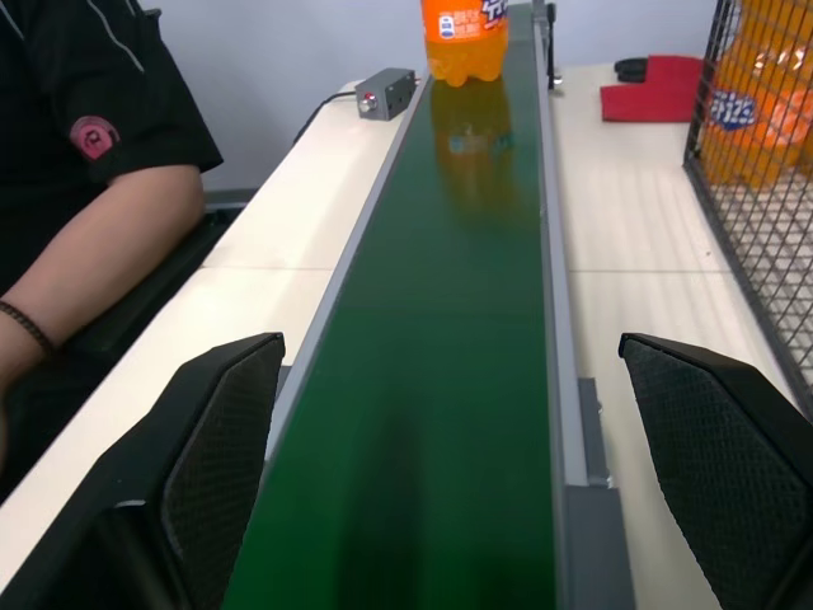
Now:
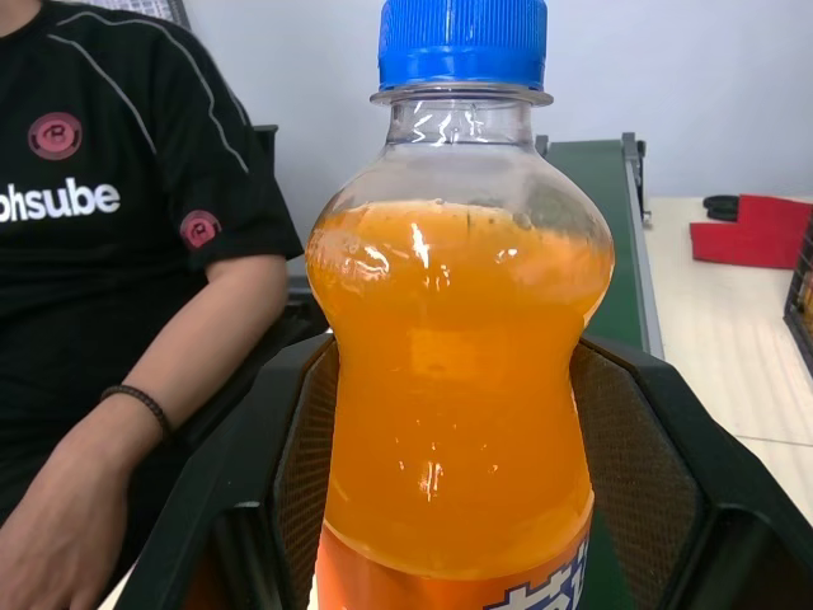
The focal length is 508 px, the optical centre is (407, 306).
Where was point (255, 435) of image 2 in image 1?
on the gripper
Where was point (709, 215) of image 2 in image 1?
[619, 78]
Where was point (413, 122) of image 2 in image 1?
out of view
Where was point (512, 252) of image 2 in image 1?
out of view
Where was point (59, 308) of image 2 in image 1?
out of view
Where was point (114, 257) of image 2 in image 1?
out of view
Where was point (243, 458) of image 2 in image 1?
on the gripper
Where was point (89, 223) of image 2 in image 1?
out of view
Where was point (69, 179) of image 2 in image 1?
out of view
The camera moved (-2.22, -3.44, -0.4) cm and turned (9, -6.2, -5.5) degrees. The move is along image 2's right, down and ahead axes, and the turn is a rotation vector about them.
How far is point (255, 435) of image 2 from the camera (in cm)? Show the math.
Same point in image 1: it moves with the camera, so can't triangulate
Depth ≈ 6.7 cm
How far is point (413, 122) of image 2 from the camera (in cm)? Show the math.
Same point in image 1: out of view, so can't triangulate
Depth ≈ 9.3 cm
